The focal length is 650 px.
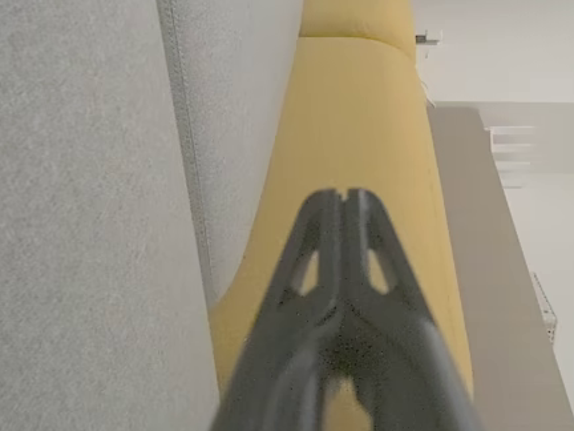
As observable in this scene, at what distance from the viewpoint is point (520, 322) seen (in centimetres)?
129.0

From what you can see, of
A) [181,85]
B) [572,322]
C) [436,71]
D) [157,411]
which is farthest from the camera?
[436,71]

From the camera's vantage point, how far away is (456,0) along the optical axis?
279.8 centimetres

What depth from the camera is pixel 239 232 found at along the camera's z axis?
856mm

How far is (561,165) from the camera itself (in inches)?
84.29

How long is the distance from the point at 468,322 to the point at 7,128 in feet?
3.873

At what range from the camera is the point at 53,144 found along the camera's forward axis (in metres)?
0.270

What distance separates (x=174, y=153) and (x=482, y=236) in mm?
1192

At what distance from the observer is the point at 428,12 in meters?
2.668

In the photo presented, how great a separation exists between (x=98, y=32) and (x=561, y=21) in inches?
104.62

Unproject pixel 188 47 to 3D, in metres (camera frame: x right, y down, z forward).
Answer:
(-0.095, -0.163, 0.625)

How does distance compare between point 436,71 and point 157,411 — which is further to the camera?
point 436,71

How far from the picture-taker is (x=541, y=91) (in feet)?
6.808

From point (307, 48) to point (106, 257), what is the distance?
54.61 inches

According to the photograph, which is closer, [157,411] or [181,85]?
[157,411]

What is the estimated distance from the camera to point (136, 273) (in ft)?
1.196

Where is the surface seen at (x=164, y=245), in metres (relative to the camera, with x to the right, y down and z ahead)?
(-0.077, 0.018, 0.421)

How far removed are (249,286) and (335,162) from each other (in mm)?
378

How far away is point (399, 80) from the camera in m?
1.517

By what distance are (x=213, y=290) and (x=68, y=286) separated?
1.752 ft

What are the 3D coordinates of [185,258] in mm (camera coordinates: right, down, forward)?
(-72, 30, 480)

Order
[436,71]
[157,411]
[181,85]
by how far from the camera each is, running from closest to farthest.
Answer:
[157,411] < [181,85] < [436,71]
